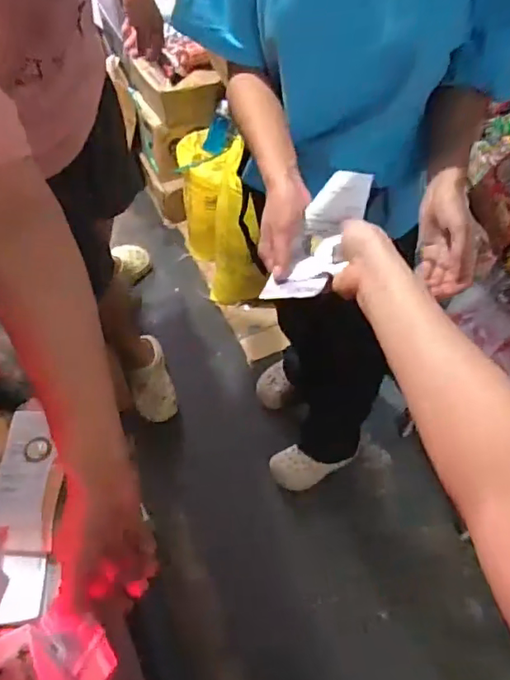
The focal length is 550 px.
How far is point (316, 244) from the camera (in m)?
0.58
